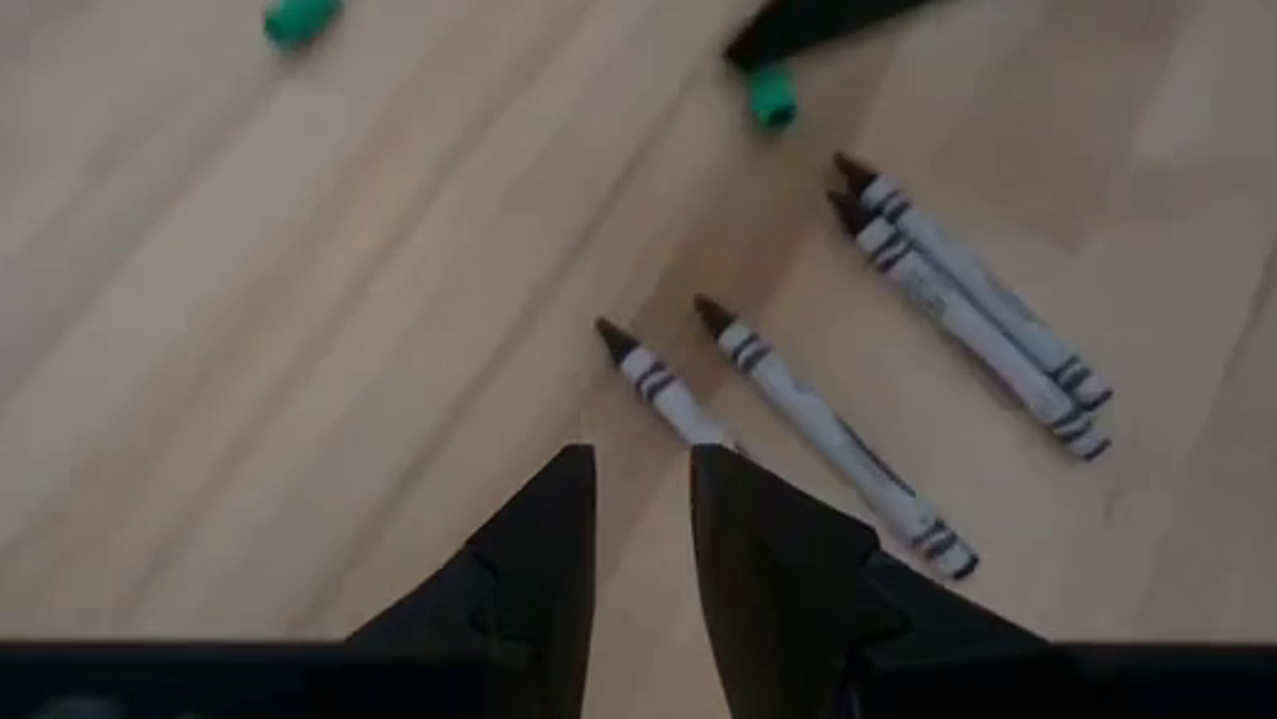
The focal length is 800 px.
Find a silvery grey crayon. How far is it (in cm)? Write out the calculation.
Location: (906, 513)
Endpoints: (697, 306), (965, 574)
Size in pixels = √((965 - 697)² + (574 - 306)²) = 379 px
Actual size ≈ 8.9 cm
Distance from the camera = focal length × actual size / size in pixels = 800 × 8.9 / 379 = 18.8 cm
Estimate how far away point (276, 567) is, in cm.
18.0
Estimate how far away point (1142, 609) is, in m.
0.18
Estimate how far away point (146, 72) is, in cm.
21.7
